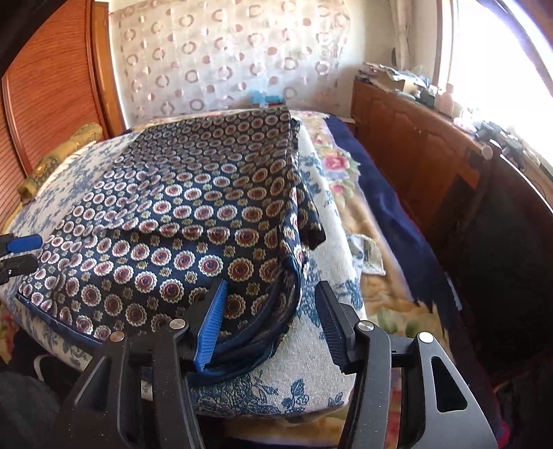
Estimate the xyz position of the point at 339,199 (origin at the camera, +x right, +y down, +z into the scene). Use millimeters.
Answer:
(208, -89, 624)

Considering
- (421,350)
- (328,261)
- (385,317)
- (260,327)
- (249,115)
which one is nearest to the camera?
(421,350)

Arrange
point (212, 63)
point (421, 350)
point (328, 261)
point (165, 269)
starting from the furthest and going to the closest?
point (212, 63), point (328, 261), point (165, 269), point (421, 350)

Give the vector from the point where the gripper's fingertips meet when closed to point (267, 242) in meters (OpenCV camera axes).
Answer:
(-0.004, -0.027, 0.010)

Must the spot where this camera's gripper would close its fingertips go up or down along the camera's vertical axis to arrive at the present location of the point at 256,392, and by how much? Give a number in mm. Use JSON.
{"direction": "down", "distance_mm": 51}

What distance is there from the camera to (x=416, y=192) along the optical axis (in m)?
1.066

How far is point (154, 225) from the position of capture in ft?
0.490

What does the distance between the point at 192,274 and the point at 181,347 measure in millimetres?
64

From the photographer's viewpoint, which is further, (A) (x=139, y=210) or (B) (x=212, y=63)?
(B) (x=212, y=63)

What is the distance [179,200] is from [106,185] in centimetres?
13.6

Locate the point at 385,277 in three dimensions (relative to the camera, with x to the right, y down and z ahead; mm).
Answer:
(253, 108, 412)

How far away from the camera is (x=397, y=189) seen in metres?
1.274

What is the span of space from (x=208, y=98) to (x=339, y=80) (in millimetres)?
1295

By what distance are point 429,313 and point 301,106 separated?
203.0cm

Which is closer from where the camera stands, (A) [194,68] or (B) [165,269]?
(B) [165,269]

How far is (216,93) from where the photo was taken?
171.8 cm

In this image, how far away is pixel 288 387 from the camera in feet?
0.299

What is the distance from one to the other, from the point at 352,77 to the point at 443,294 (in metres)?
2.097

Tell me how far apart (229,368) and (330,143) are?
1.005 metres

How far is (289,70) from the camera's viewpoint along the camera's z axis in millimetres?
1577

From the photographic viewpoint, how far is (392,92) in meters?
1.111

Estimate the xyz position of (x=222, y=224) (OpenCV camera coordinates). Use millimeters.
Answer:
(-35, -3, 153)

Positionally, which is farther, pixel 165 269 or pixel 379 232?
pixel 379 232

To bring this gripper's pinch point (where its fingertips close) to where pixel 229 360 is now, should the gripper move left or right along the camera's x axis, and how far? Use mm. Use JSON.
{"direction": "left", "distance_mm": 23}

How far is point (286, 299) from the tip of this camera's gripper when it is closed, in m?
0.022

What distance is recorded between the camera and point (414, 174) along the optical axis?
1061mm

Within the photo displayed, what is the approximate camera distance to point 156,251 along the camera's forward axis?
0.444ft
